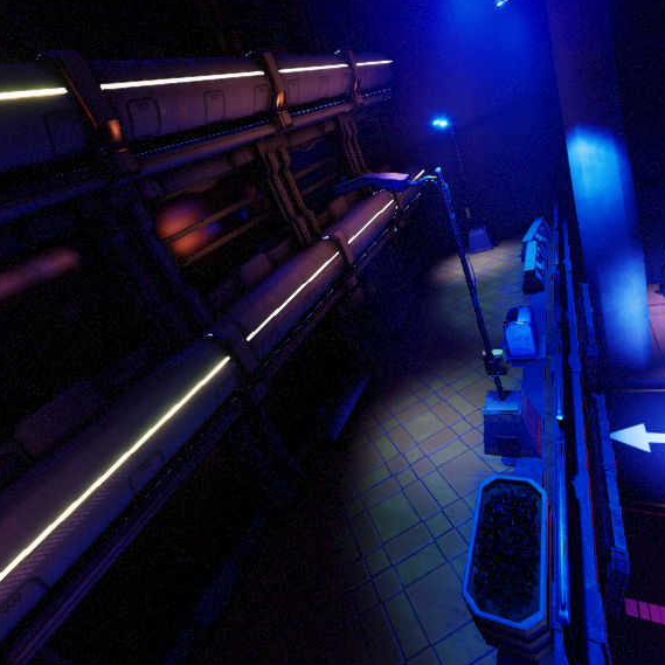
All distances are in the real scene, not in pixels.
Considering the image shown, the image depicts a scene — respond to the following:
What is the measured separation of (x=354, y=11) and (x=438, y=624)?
793 inches

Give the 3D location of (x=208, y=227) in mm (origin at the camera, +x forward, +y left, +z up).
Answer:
(8471, 2856, 2430)

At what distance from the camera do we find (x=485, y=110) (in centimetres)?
1574

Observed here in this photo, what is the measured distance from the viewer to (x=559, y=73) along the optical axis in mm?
12414

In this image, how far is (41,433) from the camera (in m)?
5.26

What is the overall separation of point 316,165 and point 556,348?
9.04 metres

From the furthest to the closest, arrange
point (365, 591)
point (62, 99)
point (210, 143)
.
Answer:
point (210, 143) > point (365, 591) > point (62, 99)

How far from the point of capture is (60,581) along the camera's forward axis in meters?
4.93

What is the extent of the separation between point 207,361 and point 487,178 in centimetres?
1570

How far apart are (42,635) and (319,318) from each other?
7.51 m

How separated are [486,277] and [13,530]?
15.3m

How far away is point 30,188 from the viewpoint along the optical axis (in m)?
4.92

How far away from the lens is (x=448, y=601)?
6122mm

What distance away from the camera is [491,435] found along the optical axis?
788cm

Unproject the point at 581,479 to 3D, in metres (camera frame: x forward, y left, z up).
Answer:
(6.56, -4.24, -2.50)

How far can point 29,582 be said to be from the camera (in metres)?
4.32

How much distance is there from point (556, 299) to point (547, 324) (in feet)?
7.47

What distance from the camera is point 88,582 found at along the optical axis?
508 cm

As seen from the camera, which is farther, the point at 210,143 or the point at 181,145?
the point at 210,143

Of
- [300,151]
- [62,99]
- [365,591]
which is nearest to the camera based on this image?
[62,99]

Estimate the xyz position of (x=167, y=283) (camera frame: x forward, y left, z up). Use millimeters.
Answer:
(7084, 3168, 951)

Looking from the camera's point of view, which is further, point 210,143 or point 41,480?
point 210,143

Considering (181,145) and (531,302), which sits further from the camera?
(531,302)
